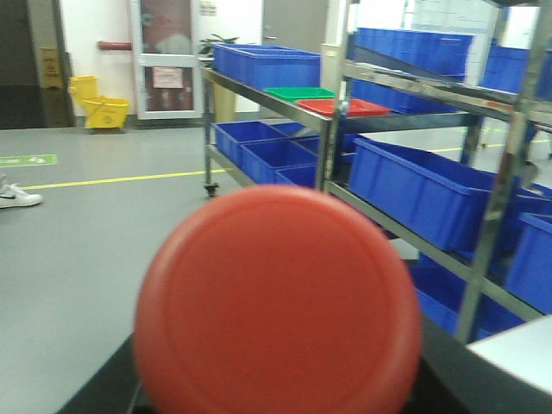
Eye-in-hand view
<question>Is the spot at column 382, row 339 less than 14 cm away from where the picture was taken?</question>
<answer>Yep</answer>
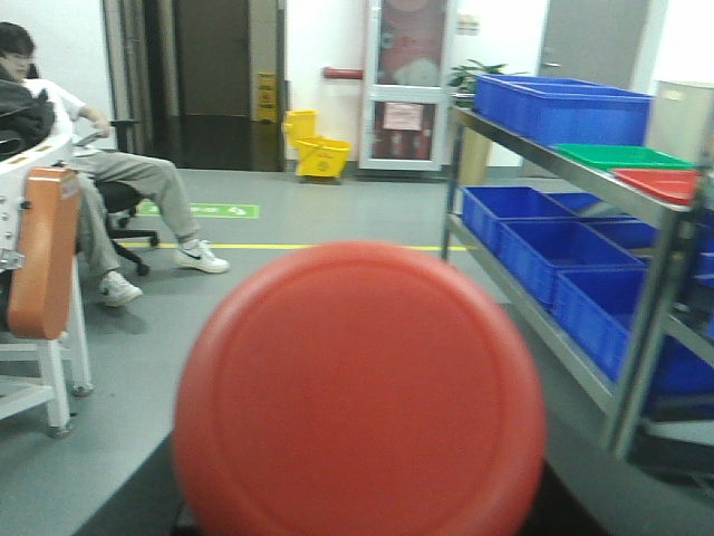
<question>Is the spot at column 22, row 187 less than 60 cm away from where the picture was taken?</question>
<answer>Nope</answer>
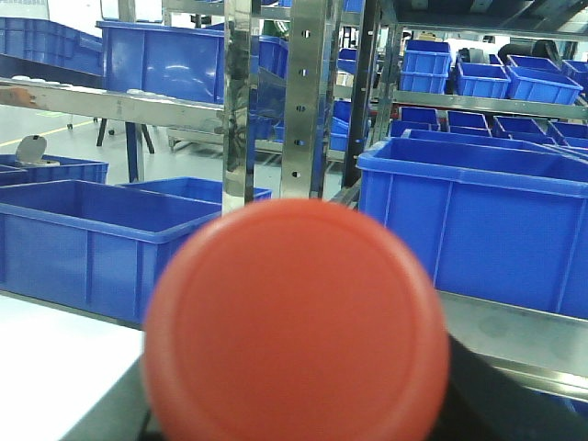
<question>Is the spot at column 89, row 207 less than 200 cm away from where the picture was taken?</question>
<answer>Yep</answer>
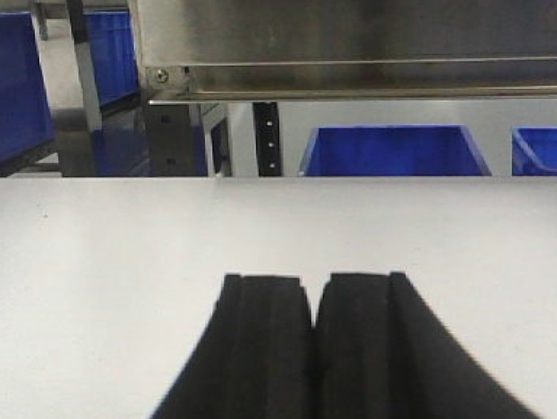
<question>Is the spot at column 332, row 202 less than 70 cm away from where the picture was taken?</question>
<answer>Yep</answer>
